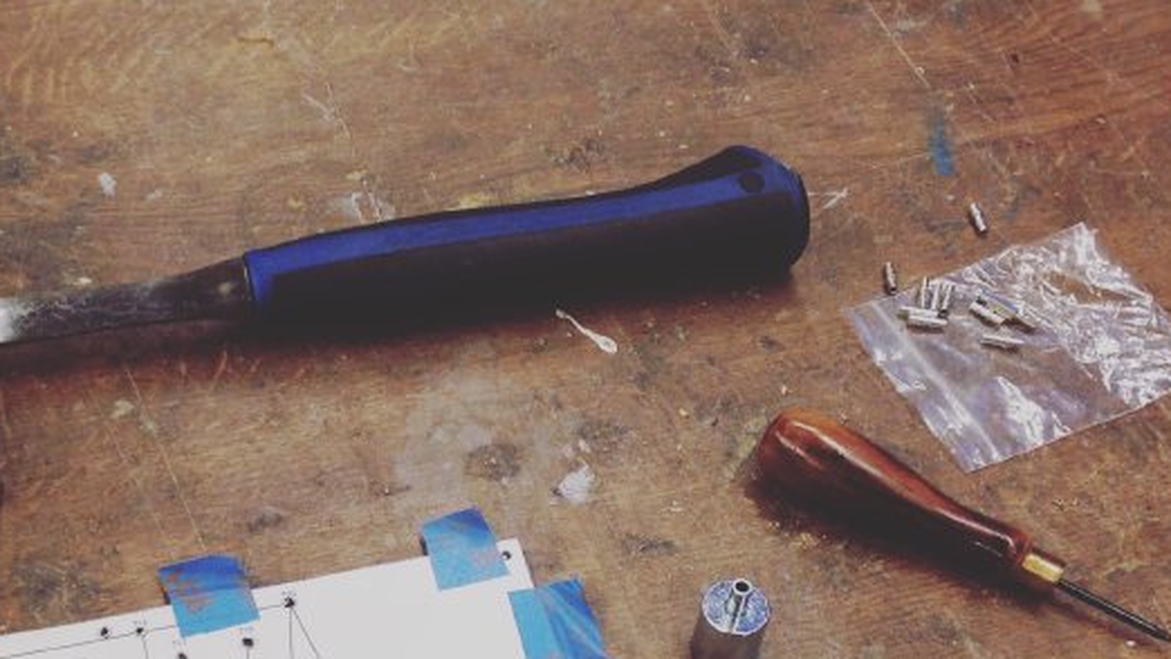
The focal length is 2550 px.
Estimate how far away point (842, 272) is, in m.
0.839
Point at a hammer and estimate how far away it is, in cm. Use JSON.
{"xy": [288, 283], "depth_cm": 80.1}
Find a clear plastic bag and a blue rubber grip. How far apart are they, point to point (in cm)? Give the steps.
Clear plastic bag: at (1050, 359), depth ≈ 82.5 cm
Blue rubber grip: at (548, 247), depth ≈ 81.0 cm
Gap across the image ≈ 16.7 cm
Depth gap = 82.5 - 81.0 = 1.5 cm
Straight-line distance = √(gap across the image² + depth gap²) = √(16.7² + 1.5²) = 16.8 cm
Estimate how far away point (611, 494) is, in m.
0.797
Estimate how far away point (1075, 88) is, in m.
0.879
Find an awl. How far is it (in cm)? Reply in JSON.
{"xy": [911, 505], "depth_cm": 77.3}
